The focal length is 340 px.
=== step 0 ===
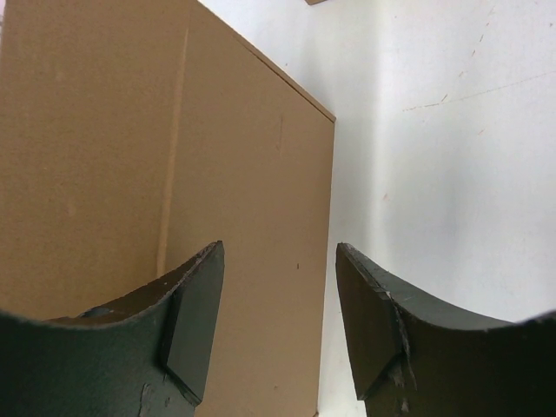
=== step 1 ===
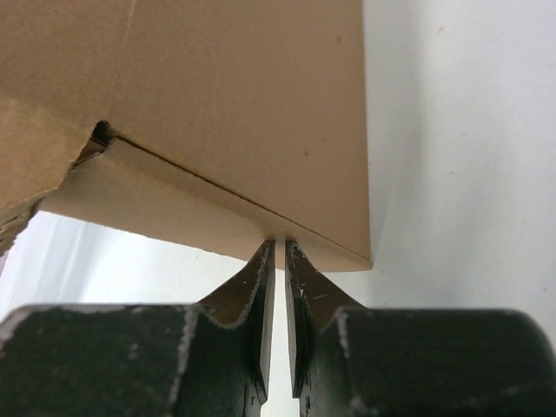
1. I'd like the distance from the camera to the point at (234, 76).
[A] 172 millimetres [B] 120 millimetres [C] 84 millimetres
B
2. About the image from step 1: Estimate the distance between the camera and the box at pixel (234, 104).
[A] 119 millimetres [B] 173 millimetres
A
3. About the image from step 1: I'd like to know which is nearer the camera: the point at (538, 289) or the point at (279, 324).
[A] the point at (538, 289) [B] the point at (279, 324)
A
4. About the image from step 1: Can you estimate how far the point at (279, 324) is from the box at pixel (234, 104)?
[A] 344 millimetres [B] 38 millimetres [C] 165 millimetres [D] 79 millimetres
C
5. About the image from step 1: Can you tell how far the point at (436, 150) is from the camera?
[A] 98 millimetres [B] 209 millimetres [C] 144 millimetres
B
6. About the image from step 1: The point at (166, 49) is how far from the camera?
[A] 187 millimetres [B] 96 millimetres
B
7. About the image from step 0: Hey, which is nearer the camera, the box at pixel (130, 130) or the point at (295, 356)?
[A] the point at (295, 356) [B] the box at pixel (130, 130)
B
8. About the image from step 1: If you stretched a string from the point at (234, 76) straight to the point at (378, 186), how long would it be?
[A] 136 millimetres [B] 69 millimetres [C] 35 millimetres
A
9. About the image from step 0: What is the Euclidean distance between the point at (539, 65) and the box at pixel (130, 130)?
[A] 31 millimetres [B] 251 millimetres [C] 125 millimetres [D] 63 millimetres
B
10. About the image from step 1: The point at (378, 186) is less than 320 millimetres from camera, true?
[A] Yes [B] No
A
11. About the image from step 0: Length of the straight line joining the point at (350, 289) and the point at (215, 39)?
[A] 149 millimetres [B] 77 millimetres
A
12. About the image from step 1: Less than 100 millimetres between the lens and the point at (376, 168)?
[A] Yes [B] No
B
